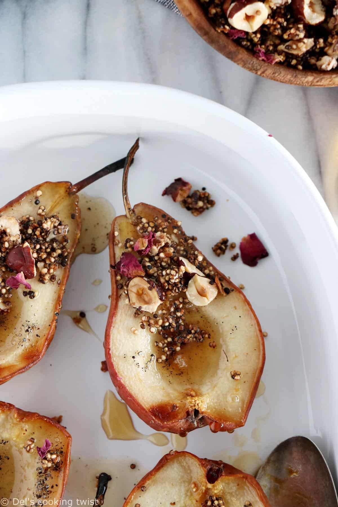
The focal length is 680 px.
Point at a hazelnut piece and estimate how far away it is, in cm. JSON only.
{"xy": [144, 294], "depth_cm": 28.4}
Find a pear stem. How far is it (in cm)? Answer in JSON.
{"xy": [125, 182], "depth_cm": 30.8}
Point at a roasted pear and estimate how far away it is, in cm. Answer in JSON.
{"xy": [177, 327], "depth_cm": 29.8}
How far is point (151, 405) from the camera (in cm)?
28.7
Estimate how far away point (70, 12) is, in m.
0.32
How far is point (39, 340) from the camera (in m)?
0.29
